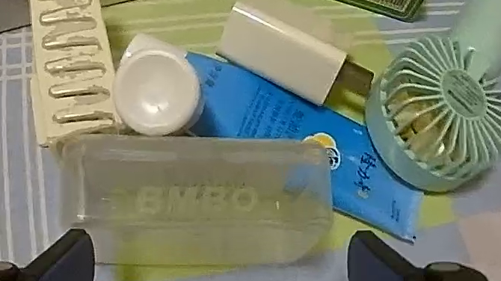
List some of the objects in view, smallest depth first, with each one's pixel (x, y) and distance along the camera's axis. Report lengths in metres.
- clear plastic box: [140, 200], 0.157 m
- blue tube: [238, 102], 0.229 m

